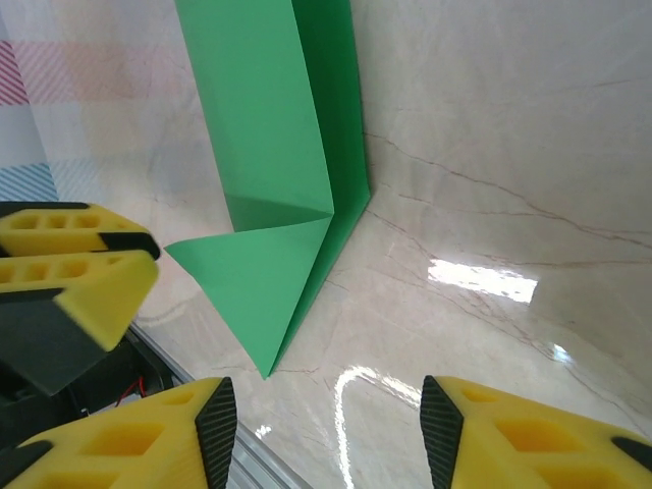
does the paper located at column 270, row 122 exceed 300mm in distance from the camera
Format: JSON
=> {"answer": false}
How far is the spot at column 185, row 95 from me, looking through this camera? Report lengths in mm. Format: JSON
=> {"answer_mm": 202}
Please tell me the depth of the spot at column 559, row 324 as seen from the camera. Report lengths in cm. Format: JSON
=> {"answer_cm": 9.4}
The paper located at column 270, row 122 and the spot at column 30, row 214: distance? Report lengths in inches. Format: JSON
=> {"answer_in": 4.6}
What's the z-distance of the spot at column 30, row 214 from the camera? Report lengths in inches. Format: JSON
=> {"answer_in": 6.9}
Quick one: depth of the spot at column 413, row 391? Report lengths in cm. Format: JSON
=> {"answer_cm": 13.8}
